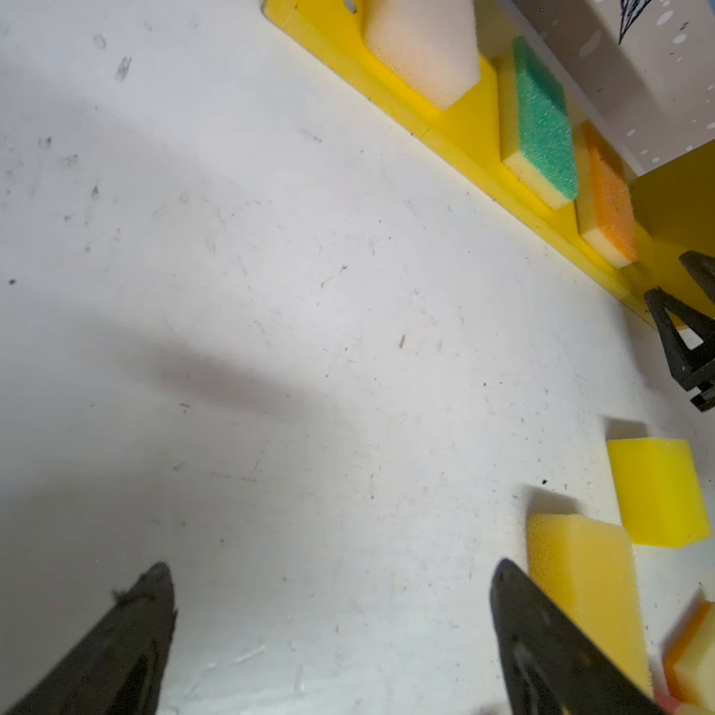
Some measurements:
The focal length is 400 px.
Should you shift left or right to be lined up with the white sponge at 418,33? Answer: right
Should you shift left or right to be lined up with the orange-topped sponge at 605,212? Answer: right
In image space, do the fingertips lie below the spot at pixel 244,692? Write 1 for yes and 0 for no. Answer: 0
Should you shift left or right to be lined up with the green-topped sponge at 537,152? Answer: right
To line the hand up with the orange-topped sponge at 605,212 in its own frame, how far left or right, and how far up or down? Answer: 23.7 centimetres to the right, then 3.2 centimetres up
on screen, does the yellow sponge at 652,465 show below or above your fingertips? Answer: above
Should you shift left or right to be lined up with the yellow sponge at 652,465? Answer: right
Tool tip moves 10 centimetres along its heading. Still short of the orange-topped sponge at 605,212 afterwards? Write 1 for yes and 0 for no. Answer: 1
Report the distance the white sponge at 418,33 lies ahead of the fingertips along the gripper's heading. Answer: roughly 20.4 centimetres
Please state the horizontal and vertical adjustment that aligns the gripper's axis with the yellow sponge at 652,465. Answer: 23.7 centimetres to the right, then 11.4 centimetres down
